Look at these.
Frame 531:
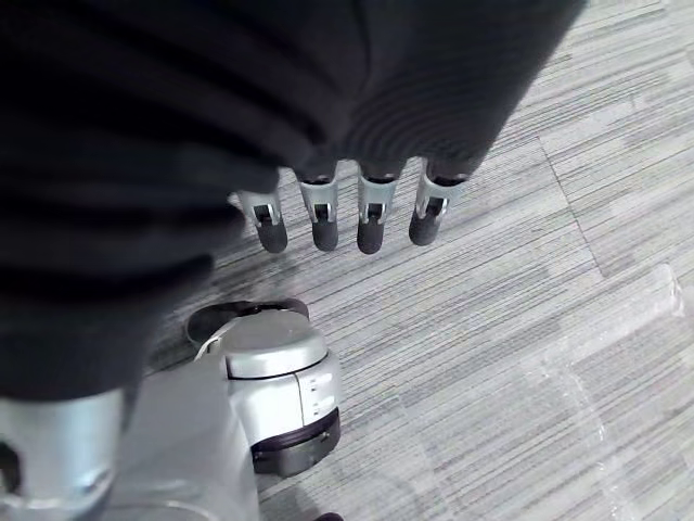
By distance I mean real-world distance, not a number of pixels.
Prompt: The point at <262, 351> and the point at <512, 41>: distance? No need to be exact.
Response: 23 cm

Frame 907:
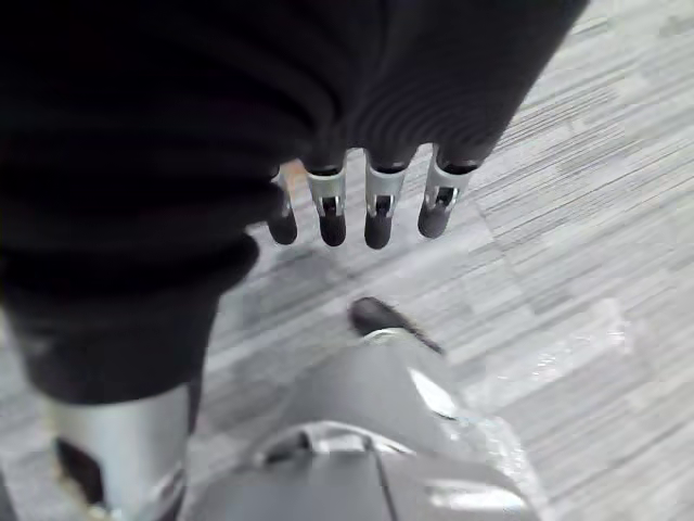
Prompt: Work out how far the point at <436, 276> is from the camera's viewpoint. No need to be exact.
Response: 60 cm

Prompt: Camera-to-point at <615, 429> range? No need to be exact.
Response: 58 cm

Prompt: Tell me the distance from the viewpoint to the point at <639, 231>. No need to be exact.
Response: 61 cm

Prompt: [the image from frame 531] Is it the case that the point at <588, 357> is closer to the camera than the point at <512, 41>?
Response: no

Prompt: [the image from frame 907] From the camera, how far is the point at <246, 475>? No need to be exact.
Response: 17 cm

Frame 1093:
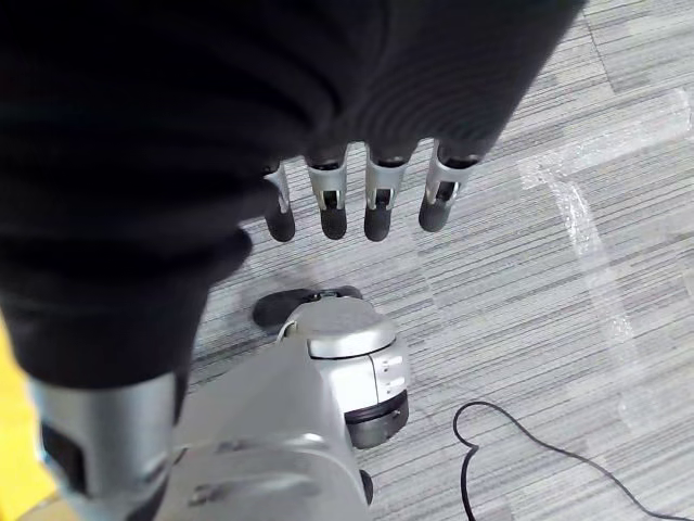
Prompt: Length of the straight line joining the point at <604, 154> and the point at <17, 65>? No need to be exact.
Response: 78 cm

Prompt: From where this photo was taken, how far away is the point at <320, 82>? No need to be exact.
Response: 6 cm

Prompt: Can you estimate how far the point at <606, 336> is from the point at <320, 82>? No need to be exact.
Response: 73 cm

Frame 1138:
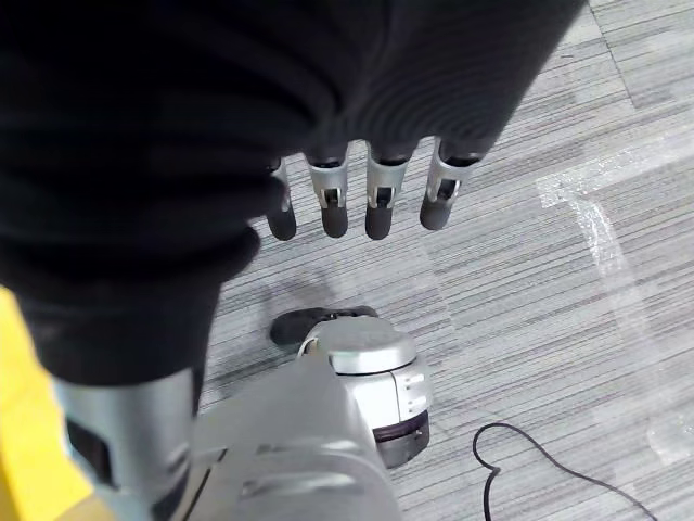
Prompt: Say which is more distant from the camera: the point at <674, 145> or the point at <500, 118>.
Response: the point at <674, 145>

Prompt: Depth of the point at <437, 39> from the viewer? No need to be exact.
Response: 6 cm

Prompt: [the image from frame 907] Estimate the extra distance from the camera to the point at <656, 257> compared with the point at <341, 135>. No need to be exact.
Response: 51 cm

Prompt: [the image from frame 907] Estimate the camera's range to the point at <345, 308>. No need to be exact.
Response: 59 cm

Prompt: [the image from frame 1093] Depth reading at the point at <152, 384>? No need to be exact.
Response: 6 cm

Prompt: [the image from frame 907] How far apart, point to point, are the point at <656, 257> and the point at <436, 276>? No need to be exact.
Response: 39 cm

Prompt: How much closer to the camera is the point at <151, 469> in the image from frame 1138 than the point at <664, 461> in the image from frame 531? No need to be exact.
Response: 53 cm

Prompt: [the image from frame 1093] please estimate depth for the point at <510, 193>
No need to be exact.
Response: 59 cm

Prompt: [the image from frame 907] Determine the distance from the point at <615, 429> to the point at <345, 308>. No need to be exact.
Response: 50 cm

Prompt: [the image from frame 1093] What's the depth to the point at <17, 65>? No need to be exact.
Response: 4 cm

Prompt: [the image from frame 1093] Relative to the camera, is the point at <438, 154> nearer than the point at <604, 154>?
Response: yes

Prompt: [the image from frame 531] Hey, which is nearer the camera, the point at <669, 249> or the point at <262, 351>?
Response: the point at <262, 351>

